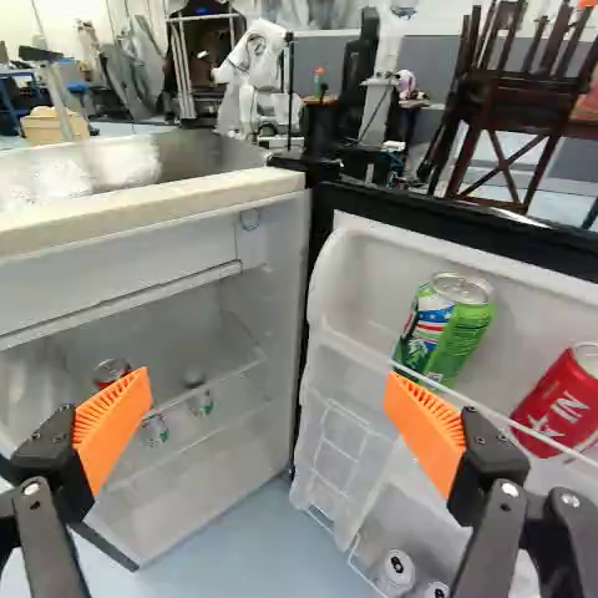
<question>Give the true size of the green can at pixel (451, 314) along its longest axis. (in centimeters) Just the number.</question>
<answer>10.2</answer>
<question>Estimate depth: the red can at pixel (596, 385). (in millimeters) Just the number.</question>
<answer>205</answer>
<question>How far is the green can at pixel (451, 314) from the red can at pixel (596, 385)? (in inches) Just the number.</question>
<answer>4.1</answer>
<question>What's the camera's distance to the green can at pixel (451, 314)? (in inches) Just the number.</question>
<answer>10.0</answer>
